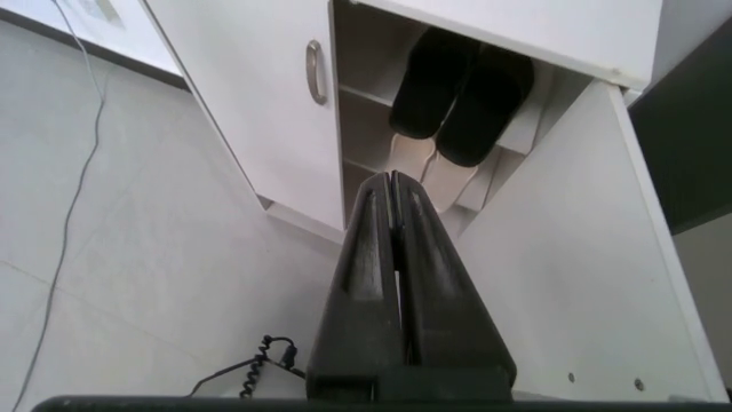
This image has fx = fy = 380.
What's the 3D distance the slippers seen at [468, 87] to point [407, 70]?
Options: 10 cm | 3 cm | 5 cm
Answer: 10 cm
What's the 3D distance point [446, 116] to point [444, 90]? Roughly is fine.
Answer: 4 cm
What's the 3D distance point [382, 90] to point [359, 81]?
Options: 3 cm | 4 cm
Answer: 4 cm
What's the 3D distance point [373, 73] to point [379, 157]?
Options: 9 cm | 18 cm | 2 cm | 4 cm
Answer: 18 cm
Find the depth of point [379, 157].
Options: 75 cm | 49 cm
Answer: 75 cm
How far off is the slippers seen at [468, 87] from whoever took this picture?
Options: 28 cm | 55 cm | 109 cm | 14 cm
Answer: 55 cm
